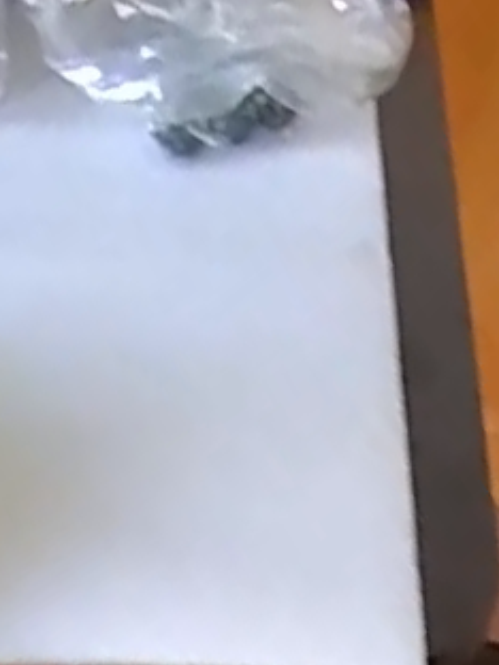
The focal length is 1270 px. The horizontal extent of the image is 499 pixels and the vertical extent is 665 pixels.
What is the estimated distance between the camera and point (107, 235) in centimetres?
42.2

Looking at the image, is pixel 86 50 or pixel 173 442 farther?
pixel 86 50

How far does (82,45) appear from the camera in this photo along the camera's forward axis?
1.486ft

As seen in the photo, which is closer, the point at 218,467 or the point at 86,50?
the point at 218,467

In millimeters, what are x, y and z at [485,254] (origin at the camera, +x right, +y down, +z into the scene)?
(221, -73, 1190)

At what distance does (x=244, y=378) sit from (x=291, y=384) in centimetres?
1.4

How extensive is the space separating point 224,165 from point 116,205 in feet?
0.160

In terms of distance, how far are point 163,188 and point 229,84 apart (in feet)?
0.149

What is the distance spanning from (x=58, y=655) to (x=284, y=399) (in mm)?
107

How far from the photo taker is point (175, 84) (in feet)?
1.478

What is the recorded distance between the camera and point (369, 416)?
373mm

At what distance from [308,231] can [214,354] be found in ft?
0.223

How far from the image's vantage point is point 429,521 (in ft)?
1.119

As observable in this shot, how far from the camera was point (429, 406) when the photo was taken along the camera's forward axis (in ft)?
1.226

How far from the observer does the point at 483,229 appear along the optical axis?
117.9 centimetres

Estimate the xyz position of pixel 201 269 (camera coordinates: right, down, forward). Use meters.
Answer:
(-0.016, -0.020, 0.413)

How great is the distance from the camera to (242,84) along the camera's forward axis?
44.8cm

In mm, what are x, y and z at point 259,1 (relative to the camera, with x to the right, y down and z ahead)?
(4, -128, 493)

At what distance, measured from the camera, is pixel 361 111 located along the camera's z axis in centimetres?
47.4

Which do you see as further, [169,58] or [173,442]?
[169,58]

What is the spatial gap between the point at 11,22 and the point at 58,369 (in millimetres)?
152
